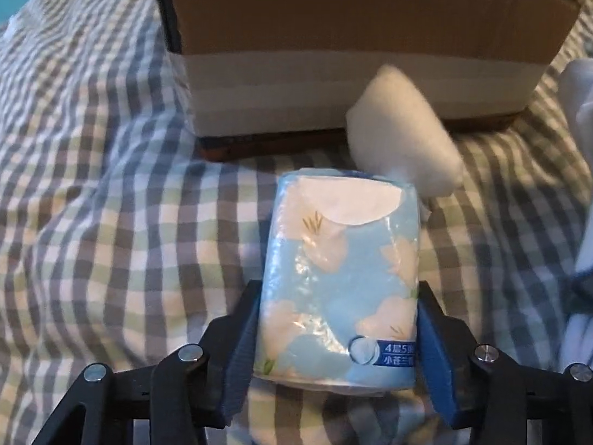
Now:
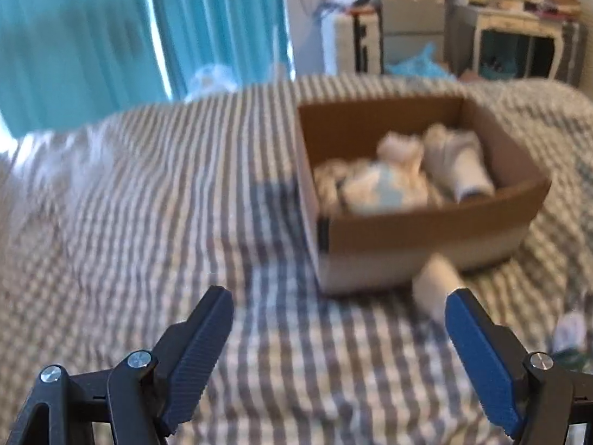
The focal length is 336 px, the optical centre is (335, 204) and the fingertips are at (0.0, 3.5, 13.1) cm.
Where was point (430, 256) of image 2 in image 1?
[379, 70]
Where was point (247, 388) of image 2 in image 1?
[60, 305]
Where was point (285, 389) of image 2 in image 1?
[109, 308]
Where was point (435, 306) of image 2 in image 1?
[389, 161]
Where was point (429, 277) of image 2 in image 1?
[378, 103]
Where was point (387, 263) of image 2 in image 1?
[300, 77]
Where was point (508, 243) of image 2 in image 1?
[508, 92]
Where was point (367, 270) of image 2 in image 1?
[262, 89]
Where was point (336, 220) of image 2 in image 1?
out of view
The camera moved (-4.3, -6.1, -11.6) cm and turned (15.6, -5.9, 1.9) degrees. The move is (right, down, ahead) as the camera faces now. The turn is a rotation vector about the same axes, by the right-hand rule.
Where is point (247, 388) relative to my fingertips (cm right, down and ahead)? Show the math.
Same point in image 1: (60, 305)
Lens distortion: too large to triangulate
Estimated depth ≈ 21.6 cm
Right of the camera ≈ -6.5 cm
Down from the camera ≈ 13.6 cm
From the fingertips = (right, down, depth) − fingertips = (-6.5, 13.6, 21.6) − (0.0, 3.5, 13.1) = (-6.5, 10.1, 8.5) cm
Is that point where the fingertips would close? no
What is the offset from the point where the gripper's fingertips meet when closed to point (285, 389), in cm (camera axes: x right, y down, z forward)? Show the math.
Same point in image 1: (109, 308)
Lens distortion: too large to triangulate
Estimated depth ≈ 21.6 cm
Right of the camera ≈ -3.6 cm
Down from the camera ≈ 13.4 cm
From the fingertips = (right, down, depth) − fingertips = (-3.6, 13.4, 21.6) − (0.0, 3.5, 13.1) = (-3.6, 9.9, 8.5) cm
Is that point where the fingertips would close? no
